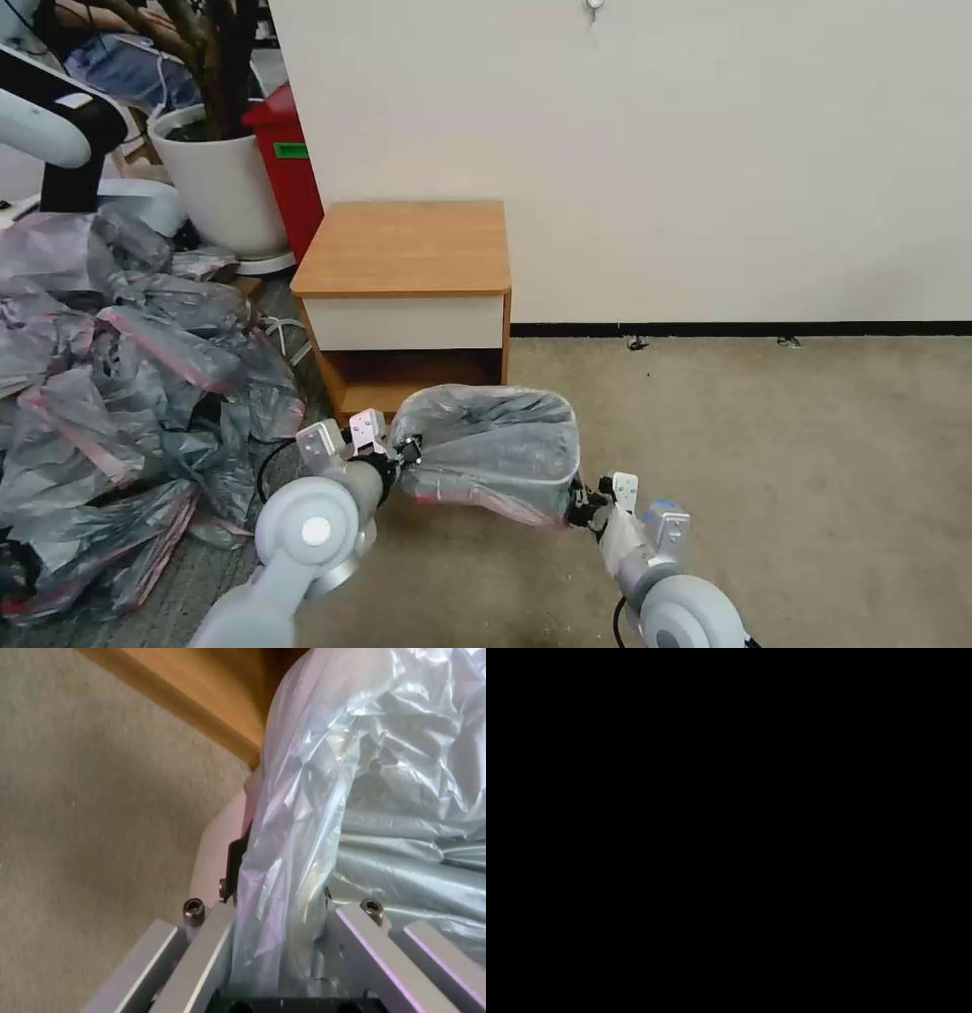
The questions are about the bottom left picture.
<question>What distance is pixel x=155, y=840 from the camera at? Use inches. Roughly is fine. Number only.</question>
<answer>16</answer>
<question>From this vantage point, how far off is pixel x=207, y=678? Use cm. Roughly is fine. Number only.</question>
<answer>43</answer>
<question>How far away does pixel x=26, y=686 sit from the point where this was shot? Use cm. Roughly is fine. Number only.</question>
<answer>35</answer>
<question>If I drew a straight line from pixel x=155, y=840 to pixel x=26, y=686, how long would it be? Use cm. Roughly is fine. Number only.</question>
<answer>24</answer>
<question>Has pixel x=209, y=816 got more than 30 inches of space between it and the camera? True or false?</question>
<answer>False.</answer>
